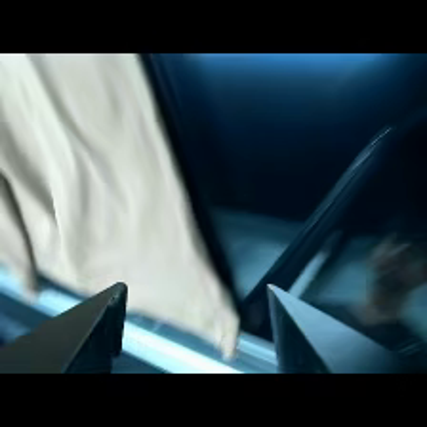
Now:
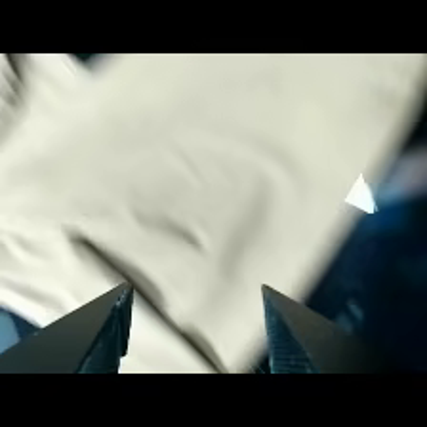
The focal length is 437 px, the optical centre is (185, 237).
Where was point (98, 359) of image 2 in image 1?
on the gripper
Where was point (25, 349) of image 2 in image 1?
on the gripper
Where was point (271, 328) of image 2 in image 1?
on the gripper
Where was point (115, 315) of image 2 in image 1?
on the gripper
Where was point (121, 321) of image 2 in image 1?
on the gripper
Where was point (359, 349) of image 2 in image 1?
on the gripper
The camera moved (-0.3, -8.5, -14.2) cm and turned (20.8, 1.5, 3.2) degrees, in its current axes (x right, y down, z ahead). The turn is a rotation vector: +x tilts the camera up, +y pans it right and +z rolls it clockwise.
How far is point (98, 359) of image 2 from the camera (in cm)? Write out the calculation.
Match in image 1: it moves with the camera, so can't triangulate
Estimated depth ≈ 12.8 cm
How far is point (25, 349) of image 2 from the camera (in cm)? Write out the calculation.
Match in image 1: it moves with the camera, so can't triangulate
Estimated depth ≈ 11.0 cm
